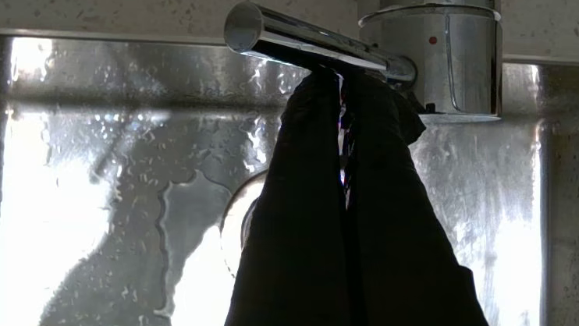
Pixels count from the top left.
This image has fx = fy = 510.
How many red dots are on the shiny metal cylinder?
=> One red dot
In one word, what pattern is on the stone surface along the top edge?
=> Speckled
How far into the scene is the surface at <555, 313>, counting from the camera in cm?
=> 46 centimetres.
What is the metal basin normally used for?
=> It is normally used for washing things, such as dishes, and draining the water away.
